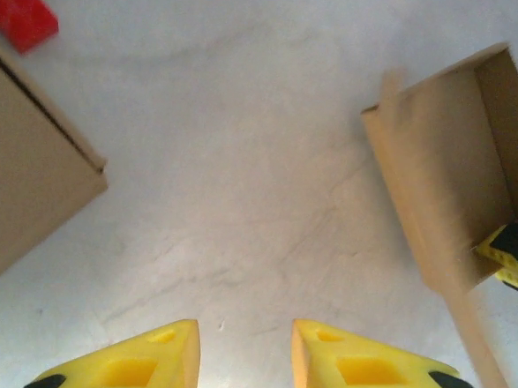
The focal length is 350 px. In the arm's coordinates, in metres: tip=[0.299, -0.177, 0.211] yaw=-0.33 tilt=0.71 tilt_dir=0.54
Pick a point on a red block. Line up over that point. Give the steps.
Red block: at (21, 16)
Where the gripper would land: (121, 270)
Offset right in the image ≈ -0.067 m
Offset up in the image ≈ 0.164 m
Image right, in the arm's axes = (cos(yaw), sin(yaw)) = (cos(-0.33), sin(-0.33)) = (0.946, -0.324)
Image up, in the arm's axes = (-sin(yaw), cos(yaw)) = (0.324, 0.946)
Move = offset right · image right + offset up · image up = -0.067 · (0.946, -0.324) + 0.164 · (0.324, 0.946) = (-0.010, 0.177) m
Target = tip + move = (0.299, -0.177) + (-0.010, 0.177) = (0.289, 0.000) m
Distance to move = √((-0.010)² + 0.177²) = 0.177 m
Lined up already (within 0.02 m)? 0.177 ≥ 0.02, so no
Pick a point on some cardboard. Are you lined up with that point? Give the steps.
Cardboard: at (33, 170)
Where the gripper would land: (121, 270)
Offset right in the image ≈ -0.057 m
Offset up in the image ≈ 0.064 m
Image right, in the arm's axes = (cos(yaw), sin(yaw)) = (cos(-0.33), sin(-0.33)) = (0.946, -0.324)
Image up, in the arm's axes = (-sin(yaw), cos(yaw)) = (0.324, 0.946)
Move = offset right · image right + offset up · image up = -0.057 · (0.946, -0.324) + 0.064 · (0.324, 0.946) = (-0.033, 0.079) m
Target = tip + move = (0.299, -0.177) + (-0.033, 0.079) = (0.266, -0.098) m
Distance to move = √((-0.033)² + 0.079²) = 0.086 m
Lined up (within 0.02 m)? 0.086 ≥ 0.02, so no
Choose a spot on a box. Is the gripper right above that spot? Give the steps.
Box: at (454, 148)
Where the gripper would land: (121, 270)
Offset right in the image ≈ 0.319 m
Offset up in the image ≈ 0.112 m
Image right, in the arm's axes = (cos(yaw), sin(yaw)) = (cos(-0.33), sin(-0.33)) = (0.946, -0.324)
Image up, in the arm's axes = (-sin(yaw), cos(yaw)) = (0.324, 0.946)
Move = offset right · image right + offset up · image up = 0.319 · (0.946, -0.324) + 0.112 · (0.324, 0.946) = (0.338, 0.003) m
Target = tip + move = (0.299, -0.177) + (0.338, 0.003) = (0.637, -0.174) m
Distance to move = √(0.338² + 0.003²) = 0.338 m
Lined up (within 0.02 m)? 0.338 ≥ 0.02, so no
